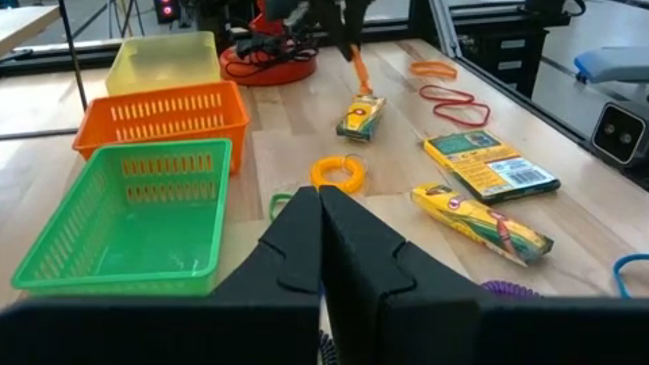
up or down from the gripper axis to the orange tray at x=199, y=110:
Down
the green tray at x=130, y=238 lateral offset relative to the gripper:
Left 13 cm
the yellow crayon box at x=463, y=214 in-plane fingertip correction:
Right 12 cm, down 11 cm
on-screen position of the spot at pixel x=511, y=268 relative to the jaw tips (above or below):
Below
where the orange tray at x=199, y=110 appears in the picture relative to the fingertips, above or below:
Above
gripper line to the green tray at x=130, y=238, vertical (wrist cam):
Down 15 cm
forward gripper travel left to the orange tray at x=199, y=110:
36 cm
